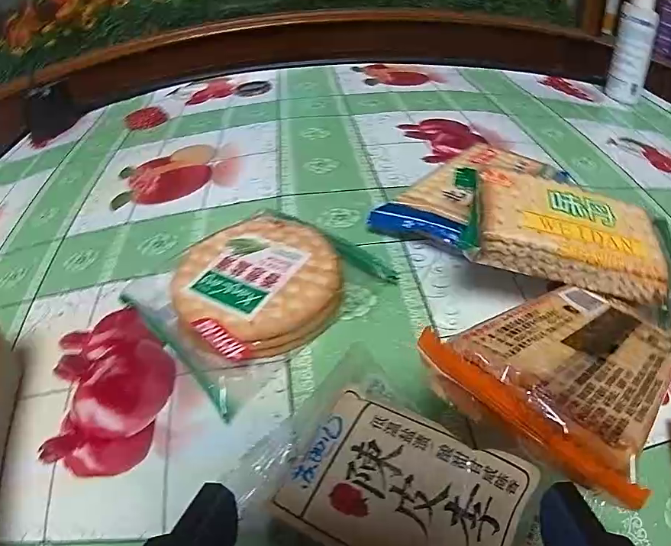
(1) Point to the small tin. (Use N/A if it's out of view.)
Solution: N/A
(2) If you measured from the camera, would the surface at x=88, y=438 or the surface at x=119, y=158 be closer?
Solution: surface at x=88, y=438
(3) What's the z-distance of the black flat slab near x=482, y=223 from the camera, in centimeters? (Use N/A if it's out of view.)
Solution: N/A
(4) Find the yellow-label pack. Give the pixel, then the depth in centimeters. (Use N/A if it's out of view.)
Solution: x=571, y=237, 16.5 centimetres
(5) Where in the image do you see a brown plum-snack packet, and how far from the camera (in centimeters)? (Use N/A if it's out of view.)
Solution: x=403, y=504, 9.9 centimetres
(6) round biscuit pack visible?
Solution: Yep.
